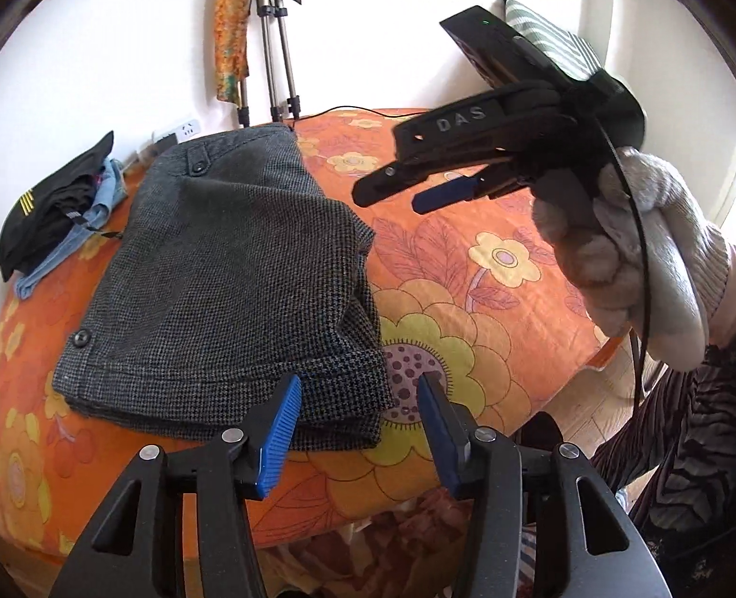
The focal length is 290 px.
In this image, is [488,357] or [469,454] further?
[488,357]

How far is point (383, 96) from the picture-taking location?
1.900 ft

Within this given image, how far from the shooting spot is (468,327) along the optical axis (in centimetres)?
20.4

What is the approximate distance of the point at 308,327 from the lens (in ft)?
0.488

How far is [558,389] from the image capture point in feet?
0.564

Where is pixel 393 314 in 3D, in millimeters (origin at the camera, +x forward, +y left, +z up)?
(210, -18, -11)

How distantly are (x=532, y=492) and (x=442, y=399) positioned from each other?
0.046 m

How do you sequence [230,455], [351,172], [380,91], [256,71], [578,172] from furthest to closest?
[380,91]
[256,71]
[351,172]
[578,172]
[230,455]

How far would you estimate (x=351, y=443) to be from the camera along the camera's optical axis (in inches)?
5.81

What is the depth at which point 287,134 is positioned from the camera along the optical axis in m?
0.318

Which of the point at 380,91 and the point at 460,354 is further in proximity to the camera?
the point at 380,91

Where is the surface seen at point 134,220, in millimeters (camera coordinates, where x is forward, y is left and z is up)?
(215, 231, 79)

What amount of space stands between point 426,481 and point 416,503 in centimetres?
36.0

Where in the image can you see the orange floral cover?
(484, 320)

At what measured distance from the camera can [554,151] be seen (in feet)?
0.362

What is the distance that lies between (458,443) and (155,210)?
1.034 feet

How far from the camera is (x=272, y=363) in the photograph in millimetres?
145

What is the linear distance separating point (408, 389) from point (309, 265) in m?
0.096
